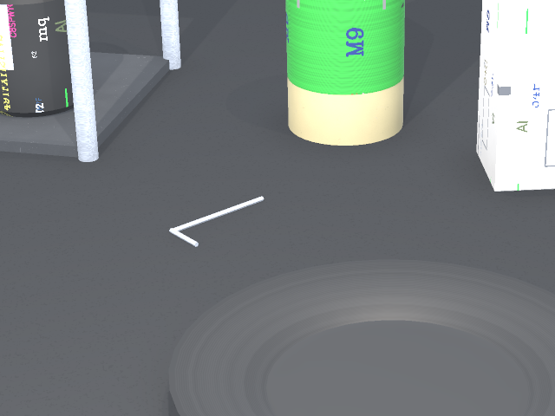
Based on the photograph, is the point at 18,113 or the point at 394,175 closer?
the point at 394,175

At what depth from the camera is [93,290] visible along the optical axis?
34.40 inches

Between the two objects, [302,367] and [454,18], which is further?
[454,18]

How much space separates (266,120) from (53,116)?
0.165 meters

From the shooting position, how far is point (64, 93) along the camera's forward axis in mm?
1108

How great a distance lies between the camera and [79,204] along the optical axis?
0.986 metres

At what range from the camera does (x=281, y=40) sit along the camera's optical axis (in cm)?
129.2

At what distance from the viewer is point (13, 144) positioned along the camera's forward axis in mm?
1069

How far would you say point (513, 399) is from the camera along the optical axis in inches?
29.45

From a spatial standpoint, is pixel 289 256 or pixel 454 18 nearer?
pixel 289 256

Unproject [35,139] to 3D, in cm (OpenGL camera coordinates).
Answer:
(-17.9, 5.1, -107.1)

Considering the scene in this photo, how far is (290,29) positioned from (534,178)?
21.4 centimetres

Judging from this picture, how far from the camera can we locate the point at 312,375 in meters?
0.773

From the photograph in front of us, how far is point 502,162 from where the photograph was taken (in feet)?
3.213

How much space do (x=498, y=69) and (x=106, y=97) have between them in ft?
1.117

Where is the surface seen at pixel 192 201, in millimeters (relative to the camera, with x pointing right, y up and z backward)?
(-58, 4, -986)

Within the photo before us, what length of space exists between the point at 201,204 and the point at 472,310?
0.236 m

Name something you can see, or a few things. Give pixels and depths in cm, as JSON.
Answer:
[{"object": "hex key", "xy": [209, 217], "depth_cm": 95.8}]
